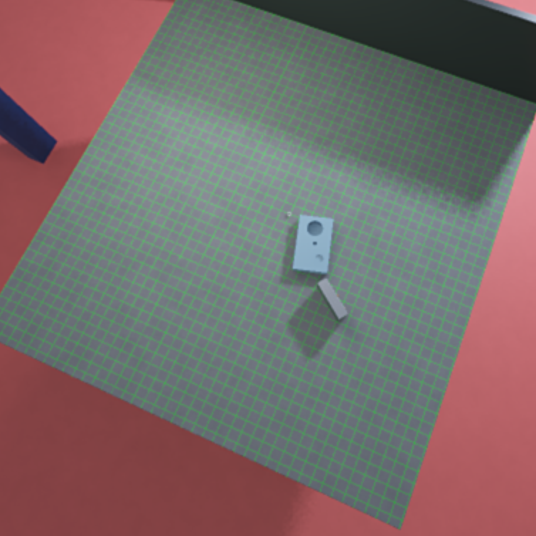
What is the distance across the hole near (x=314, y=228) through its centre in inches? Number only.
1.8
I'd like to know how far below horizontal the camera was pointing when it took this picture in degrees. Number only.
76
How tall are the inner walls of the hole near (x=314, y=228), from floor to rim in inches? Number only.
0.8
